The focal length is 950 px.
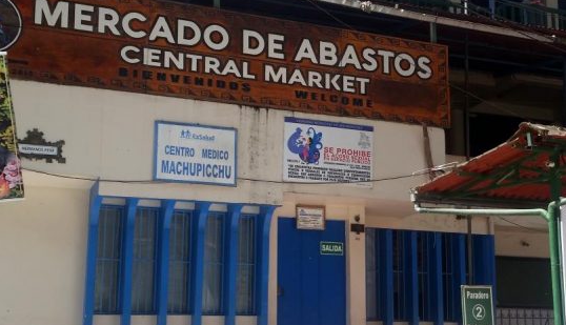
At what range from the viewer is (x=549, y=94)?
67.0ft

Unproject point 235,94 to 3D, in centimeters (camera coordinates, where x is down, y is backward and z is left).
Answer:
(-110, -1563, 76)

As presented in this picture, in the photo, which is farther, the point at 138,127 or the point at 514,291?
the point at 514,291

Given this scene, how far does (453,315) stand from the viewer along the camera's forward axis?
1758cm

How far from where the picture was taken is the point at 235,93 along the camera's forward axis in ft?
51.3

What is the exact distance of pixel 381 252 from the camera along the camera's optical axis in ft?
56.9

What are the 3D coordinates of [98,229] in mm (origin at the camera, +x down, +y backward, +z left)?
(1049, -15191, 2826)

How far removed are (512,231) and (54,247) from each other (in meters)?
9.09

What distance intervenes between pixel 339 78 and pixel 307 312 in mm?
4054

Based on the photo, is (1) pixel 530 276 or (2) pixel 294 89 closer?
(2) pixel 294 89

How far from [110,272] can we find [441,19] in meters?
6.93

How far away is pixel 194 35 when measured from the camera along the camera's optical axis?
15599mm

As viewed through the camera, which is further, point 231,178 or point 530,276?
point 530,276

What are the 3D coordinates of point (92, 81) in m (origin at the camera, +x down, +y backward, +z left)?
(-1.22, -14.88, 2.85)

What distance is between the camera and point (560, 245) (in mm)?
10379

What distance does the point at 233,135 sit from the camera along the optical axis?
15.5 meters

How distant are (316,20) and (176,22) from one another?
288cm

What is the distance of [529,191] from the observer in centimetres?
1385

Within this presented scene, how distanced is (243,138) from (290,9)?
2966 millimetres

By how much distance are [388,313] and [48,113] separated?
6762 mm

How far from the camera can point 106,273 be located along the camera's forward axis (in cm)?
1522
